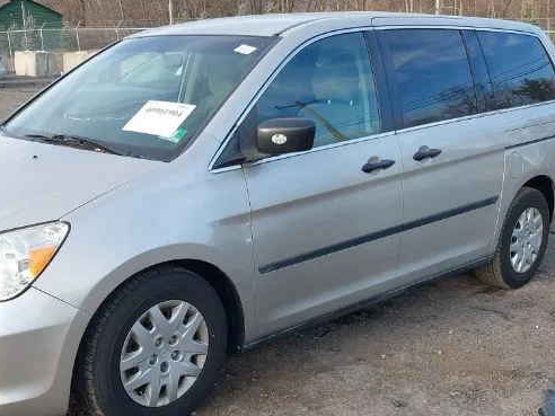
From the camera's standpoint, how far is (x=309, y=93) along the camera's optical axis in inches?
158

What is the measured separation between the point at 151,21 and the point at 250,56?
4809cm

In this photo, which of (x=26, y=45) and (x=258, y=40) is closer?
(x=258, y=40)

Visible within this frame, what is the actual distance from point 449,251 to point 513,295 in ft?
3.09

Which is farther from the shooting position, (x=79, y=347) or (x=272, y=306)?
(x=272, y=306)

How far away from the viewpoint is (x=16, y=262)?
9.81 ft

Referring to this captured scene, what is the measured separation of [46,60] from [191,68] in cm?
2917

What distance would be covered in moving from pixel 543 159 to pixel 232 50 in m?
2.47

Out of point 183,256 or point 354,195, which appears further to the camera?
point 354,195

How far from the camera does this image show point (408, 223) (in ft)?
14.5

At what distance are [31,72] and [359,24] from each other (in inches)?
1152

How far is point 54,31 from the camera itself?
34.6 metres

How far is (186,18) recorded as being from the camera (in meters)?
47.2

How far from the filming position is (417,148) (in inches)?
174

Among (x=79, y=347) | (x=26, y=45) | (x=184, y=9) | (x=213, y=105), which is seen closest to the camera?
(x=79, y=347)

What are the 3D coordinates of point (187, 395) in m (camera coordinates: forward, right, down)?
(3.53, -0.41, 0.86)

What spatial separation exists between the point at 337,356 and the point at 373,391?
0.46 meters

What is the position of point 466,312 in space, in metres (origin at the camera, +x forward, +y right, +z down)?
(5.12, 1.23, 0.69)

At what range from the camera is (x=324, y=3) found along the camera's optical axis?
43.5 metres

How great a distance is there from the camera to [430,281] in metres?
4.80

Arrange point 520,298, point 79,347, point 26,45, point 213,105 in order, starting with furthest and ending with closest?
point 26,45
point 520,298
point 213,105
point 79,347

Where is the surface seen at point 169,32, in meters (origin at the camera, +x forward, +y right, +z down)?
(4.52, -0.61, -1.00)

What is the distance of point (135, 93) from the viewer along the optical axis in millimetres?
4111
